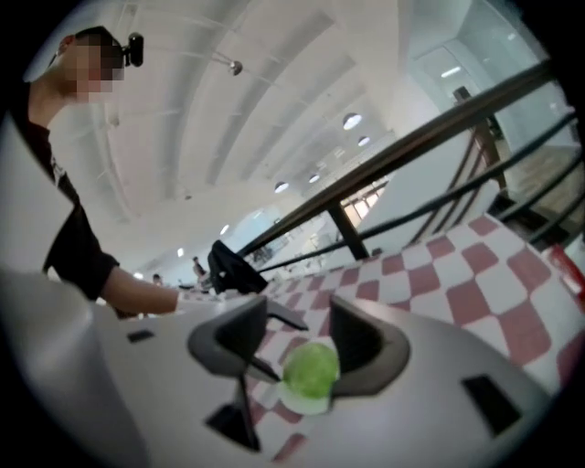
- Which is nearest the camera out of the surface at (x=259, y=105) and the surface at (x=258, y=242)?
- The surface at (x=258, y=242) is in front.
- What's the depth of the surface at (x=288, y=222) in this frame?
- It's roughly 64.2 centimeters from the lens.
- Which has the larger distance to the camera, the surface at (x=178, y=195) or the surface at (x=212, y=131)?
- The farther one is the surface at (x=178, y=195).
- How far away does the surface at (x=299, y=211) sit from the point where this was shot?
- Roughly 58.7 centimeters.
